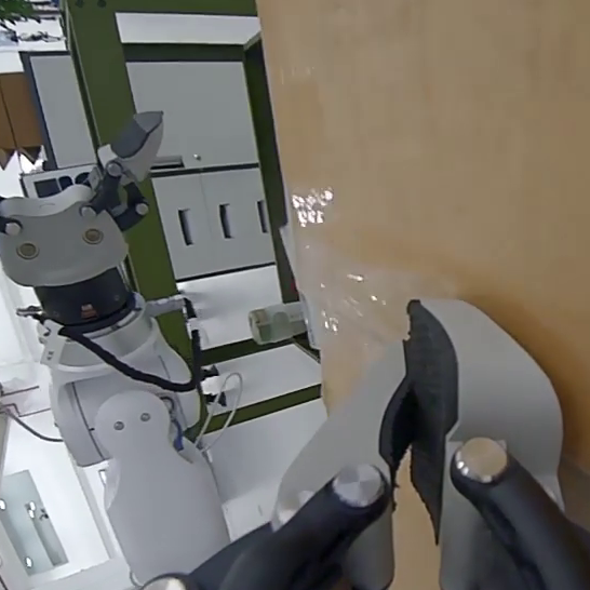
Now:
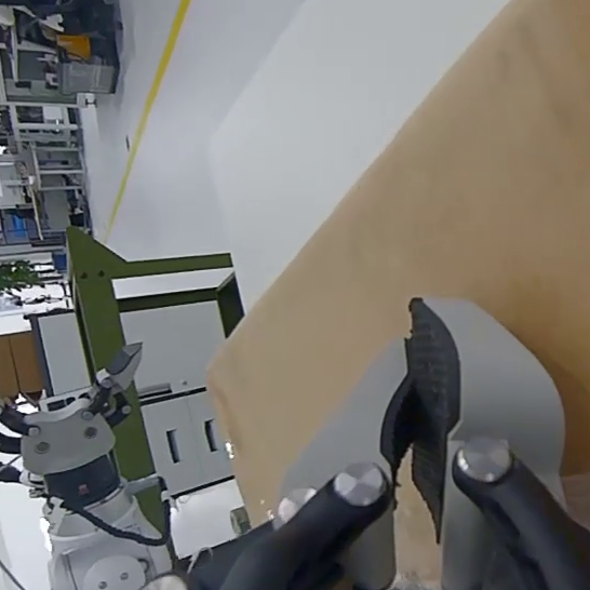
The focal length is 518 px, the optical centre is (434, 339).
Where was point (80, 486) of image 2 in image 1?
[84, 306]
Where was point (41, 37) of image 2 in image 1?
out of view
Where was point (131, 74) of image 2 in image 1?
out of view
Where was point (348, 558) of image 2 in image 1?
on the gripper
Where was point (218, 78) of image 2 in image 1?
out of view
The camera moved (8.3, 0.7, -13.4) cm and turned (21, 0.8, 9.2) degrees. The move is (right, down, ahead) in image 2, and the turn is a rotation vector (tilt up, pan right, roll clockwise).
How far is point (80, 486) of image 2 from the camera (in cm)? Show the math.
Same point in image 1: (84, 306)
Lens distortion: too large to triangulate
Estimated depth ≈ 44.5 cm
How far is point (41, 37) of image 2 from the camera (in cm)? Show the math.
Same point in image 1: out of view, so can't triangulate
Estimated depth ≈ 325.2 cm
